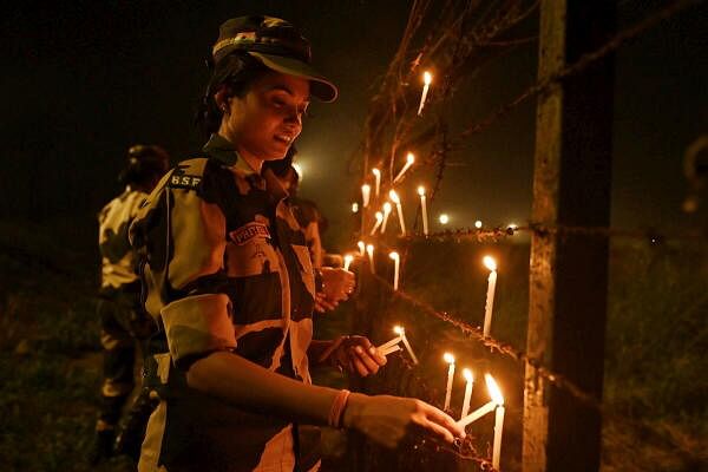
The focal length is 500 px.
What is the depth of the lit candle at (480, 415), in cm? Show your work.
Edge pixels: (459, 425), (497, 402)
True size ≈ 12.4 cm
Size in pixels = √((497 - 459)² + (425 - 402)²) = 44 px
Distance = focal length × true size / size in pixels = 500 × 12.4 / 44 = 140.9 cm
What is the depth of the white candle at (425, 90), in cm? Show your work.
Edge pixels: (427, 70), (420, 115)
True size ≈ 25.1 cm
Size in pixels = √((427 - 420)² + (115 - 70)²) = 46 px
Distance = focal length × true size / size in pixels = 500 × 25.1 / 46 = 272.8 cm
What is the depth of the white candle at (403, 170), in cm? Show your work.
Edge pixels: (411, 152), (394, 183)
True size ≈ 22.8 cm
Size in pixels = √((411 - 394)² + (183 - 152)²) = 35 px
Distance = focal length × true size / size in pixels = 500 × 22.8 / 35 = 325.7 cm
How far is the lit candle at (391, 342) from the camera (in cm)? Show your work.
Edge pixels: (400, 325), (380, 350)
True size ≈ 13.3 cm
Size in pixels = √((400 - 380)² + (350 - 325)²) = 32 px
Distance = focal length × true size / size in pixels = 500 × 13.3 / 32 = 207.8 cm
